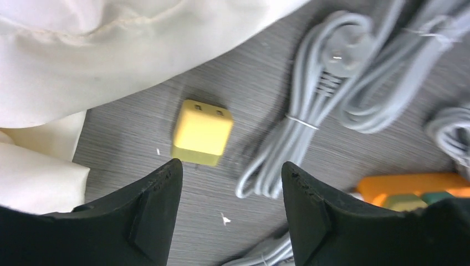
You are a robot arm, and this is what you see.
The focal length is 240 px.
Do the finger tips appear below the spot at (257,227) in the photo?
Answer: No.
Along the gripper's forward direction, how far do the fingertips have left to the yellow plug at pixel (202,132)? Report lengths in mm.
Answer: 37 mm.
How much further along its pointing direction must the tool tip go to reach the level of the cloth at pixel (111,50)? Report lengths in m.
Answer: 0.028 m.
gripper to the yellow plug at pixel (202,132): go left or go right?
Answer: Left.
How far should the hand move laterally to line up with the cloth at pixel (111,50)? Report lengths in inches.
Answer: Left: 2.4 in.
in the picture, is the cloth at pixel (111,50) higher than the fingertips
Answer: Yes.
